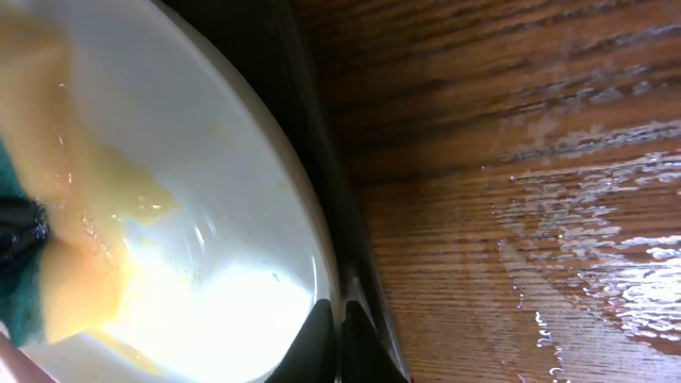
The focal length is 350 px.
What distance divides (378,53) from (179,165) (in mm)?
70

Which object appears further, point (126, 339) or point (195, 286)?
point (126, 339)

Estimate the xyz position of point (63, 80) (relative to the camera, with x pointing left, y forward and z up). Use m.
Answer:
(0.089, 0.111, 0.036)

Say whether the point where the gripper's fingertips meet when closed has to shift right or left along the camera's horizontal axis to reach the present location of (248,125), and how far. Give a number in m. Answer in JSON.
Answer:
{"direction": "left", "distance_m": 0.024}

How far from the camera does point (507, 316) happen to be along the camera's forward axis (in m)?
0.10

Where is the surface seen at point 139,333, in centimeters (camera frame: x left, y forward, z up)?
(8.8, 15.3, -6.4)

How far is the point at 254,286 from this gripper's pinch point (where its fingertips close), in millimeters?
35

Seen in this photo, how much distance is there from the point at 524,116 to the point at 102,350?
0.20 m

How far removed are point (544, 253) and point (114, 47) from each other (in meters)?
0.13

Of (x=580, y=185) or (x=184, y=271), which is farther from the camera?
(x=184, y=271)

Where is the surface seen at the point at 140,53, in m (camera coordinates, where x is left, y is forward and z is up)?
(0.056, 0.097, 0.039)

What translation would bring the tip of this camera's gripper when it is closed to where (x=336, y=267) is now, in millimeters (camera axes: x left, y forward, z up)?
(0, 8, 12)

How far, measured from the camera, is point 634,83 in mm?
66

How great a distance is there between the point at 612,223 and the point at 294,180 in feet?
0.25

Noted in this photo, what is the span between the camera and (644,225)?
0.07 meters

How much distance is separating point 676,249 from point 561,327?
3.2 cm

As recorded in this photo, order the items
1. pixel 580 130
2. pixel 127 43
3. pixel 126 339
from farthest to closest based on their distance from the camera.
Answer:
pixel 126 339 > pixel 127 43 > pixel 580 130

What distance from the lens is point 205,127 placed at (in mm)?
100

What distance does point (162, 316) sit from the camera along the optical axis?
14.2 centimetres

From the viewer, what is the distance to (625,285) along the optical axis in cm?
8.1

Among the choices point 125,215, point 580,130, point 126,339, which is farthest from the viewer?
point 126,339

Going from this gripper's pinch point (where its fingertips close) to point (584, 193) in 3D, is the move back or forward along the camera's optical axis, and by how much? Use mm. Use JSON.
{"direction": "back", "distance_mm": 19}

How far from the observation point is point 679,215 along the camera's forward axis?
71 mm

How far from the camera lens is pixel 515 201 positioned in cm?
8.2

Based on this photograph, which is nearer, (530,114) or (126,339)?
(530,114)

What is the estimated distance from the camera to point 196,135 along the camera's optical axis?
10.2 centimetres

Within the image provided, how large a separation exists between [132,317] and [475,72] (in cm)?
16.3
